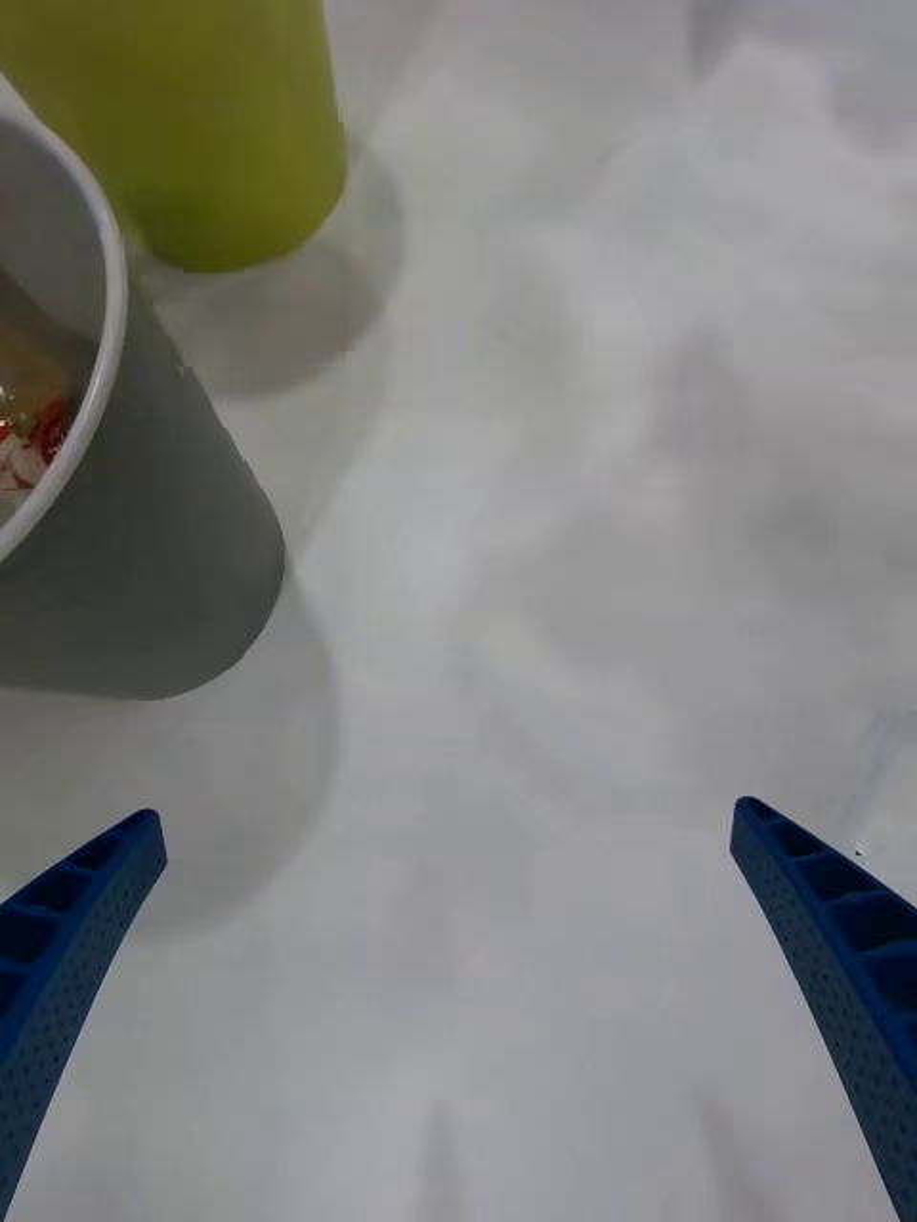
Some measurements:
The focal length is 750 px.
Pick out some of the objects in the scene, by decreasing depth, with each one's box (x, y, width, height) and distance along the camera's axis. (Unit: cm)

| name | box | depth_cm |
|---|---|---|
| green cup | [0, 0, 346, 271] | 39.1 |
| gray cup | [0, 118, 285, 581] | 27.8 |

